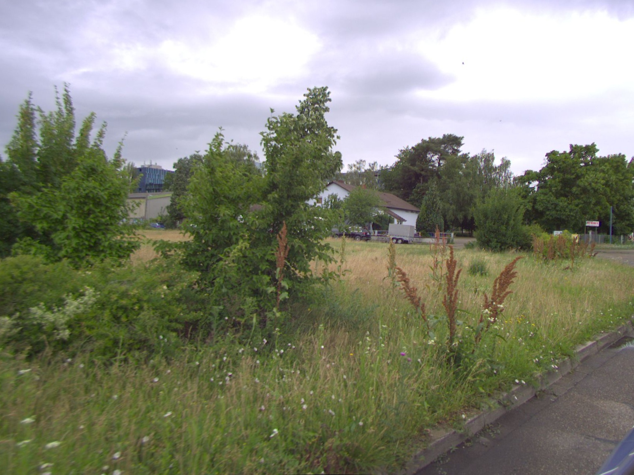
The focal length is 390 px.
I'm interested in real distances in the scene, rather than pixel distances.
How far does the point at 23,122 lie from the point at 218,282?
329cm

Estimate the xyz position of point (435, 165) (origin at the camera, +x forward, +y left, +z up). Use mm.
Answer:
(78484, -23987, 14054)

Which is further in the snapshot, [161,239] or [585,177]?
[585,177]

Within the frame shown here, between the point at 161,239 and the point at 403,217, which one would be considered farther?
the point at 403,217

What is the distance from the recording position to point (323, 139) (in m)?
4.80

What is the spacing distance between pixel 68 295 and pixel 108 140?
14.0 ft

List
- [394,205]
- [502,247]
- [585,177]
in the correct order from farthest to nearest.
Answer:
[394,205], [585,177], [502,247]

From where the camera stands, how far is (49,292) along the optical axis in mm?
3537

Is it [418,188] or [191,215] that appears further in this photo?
[418,188]

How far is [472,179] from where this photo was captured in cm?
7878

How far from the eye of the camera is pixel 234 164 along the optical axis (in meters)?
5.47

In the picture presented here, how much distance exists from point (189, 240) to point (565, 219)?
40654 mm

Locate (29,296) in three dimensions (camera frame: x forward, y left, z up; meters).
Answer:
(3.39, 2.41, -0.48)

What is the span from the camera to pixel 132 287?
3.67m

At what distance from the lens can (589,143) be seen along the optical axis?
37.1 m

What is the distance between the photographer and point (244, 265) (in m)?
4.49

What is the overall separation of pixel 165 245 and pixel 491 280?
269 inches

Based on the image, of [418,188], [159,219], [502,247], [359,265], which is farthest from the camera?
[418,188]

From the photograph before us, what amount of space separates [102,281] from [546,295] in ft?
23.3

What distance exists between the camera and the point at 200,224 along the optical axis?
5038mm

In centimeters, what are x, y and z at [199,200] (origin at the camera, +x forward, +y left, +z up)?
(486, 144, 43)

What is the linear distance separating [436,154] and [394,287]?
250 ft

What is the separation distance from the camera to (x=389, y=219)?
50.7m
